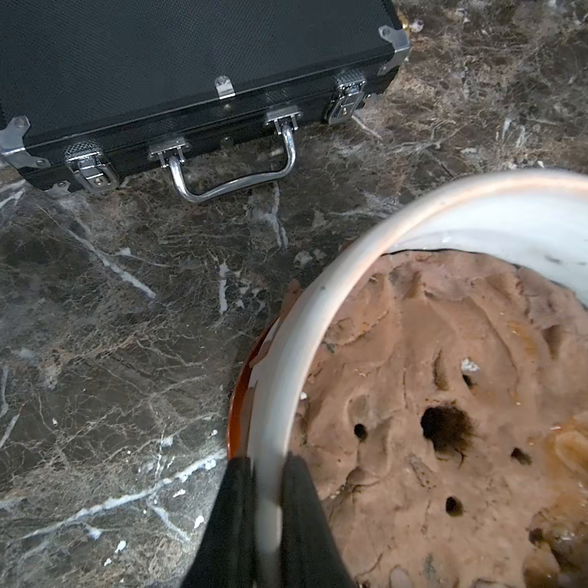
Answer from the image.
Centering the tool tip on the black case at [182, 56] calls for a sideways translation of 0.059 metres to the left.
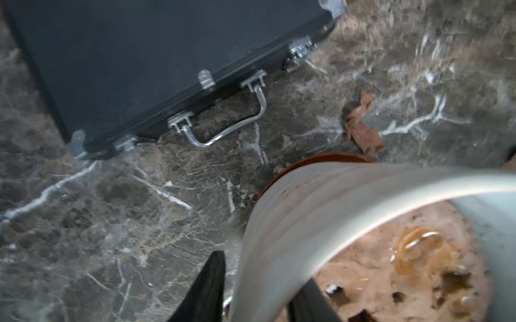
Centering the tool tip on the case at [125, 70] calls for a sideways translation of 0.123 metres to the left.
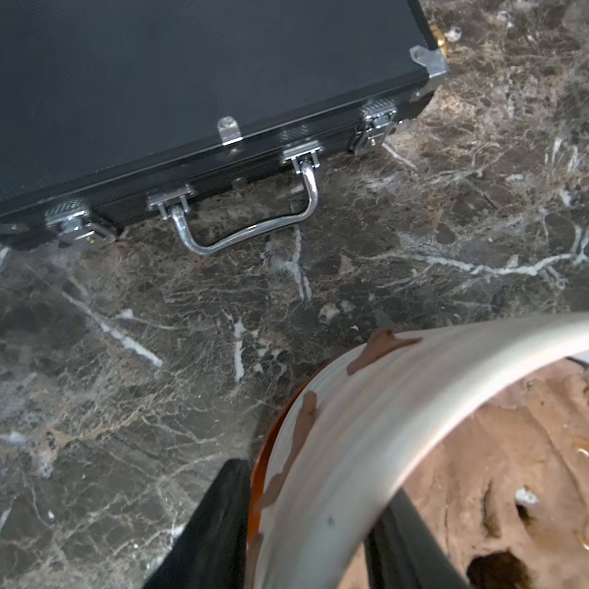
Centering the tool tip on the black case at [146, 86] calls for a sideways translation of 0.091 metres to the left.
